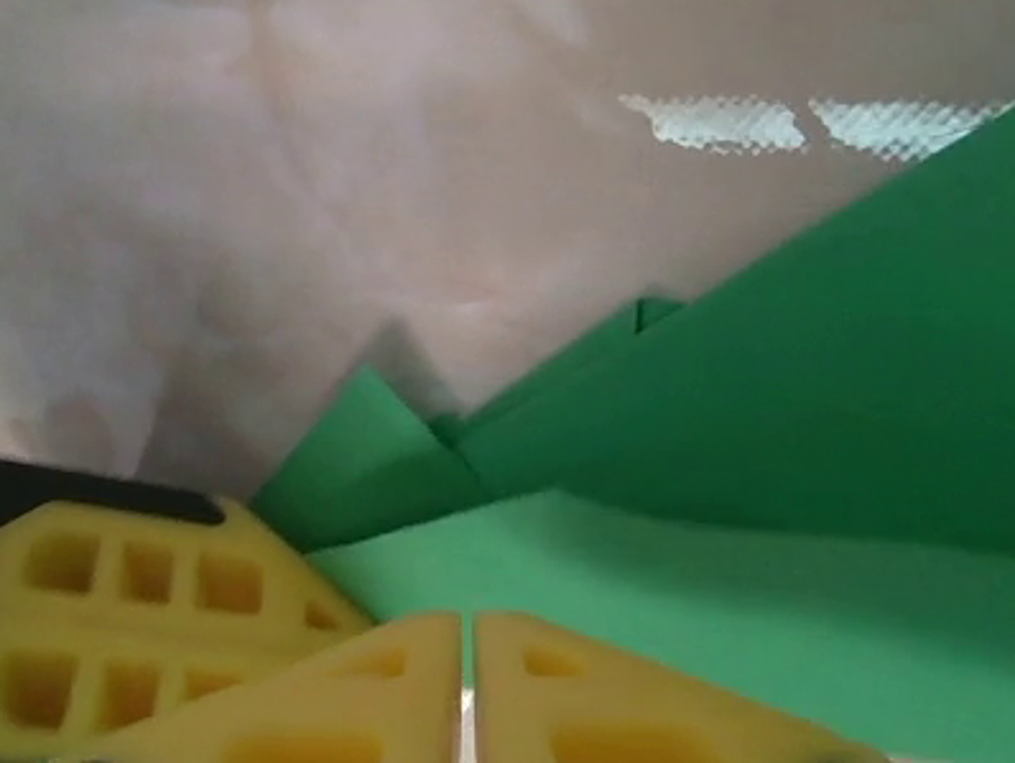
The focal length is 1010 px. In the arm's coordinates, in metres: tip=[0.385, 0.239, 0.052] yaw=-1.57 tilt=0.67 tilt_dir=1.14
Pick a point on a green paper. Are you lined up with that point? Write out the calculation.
Green paper: at (932, 651)
Going straight down, the gripper lands at: (652, 517)
Error right in the picture ≈ 0.033 m
Error up in the picture ≈ -0.006 m
Picture right, in the arm's axes = (cos(yaw), sin(yaw)) = (cos(-1.57), sin(-1.57)) = (0.001, -1.000)
Picture up, in the arm's axes = (-sin(yaw), cos(yaw)) = (1.000, 0.001)
Move = error right × picture right + error up × picture up = 0.033 × (0.001, -1.000) + (-0.006) × (1.000, 0.001) = (-0.006, -0.033) m
Goal = tip + move = (0.385, 0.239) + (-0.006, -0.033) = (0.379, 0.206) m
Distance to move = √((-0.006)² + (-0.033)²) = 0.034 m
Lined up (within 0.02 m)? 0.034 ≥ 0.02, so no
